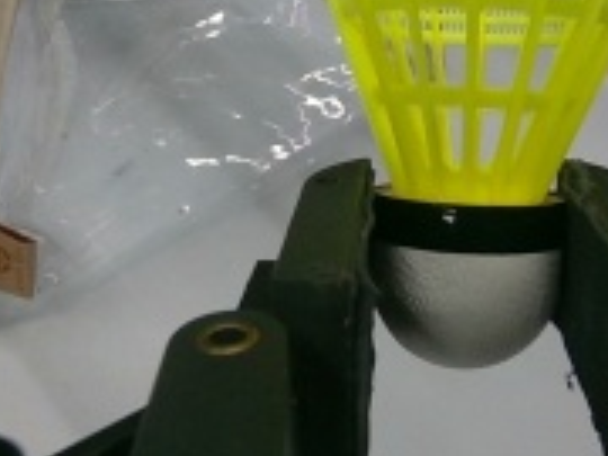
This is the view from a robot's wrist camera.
For the spot at pixel (x=535, y=430) and the spot at pixel (x=606, y=390), which is farther from the camera? Answer: spot at pixel (x=535, y=430)
I'm wondering how far the spot at pixel (x=278, y=410) is from the spot at pixel (x=565, y=437). Give it in cm. Answer: 24.7
Find which of the spot at pixel (x=224, y=427) and the spot at pixel (x=569, y=423) lies farther from the camera. Answer: spot at pixel (x=569, y=423)
whether the spot at pixel (x=228, y=116) is farther from the viewer than the spot at pixel (x=565, y=437)
Answer yes or no. Answer: yes
Taking depth into account, what's the distance between the spot at pixel (x=569, y=423) and the spot at pixel (x=606, y=390) (cm)? Answer: 22.1
Tell me the distance from the viewpoint to the spot at pixel (x=278, y=410). Give it in cm. Answer: 6.2
Give the 3D distance separating the spot at pixel (x=228, y=116) and the spot at pixel (x=224, y=427). Give it in cm. Answer: 30.5
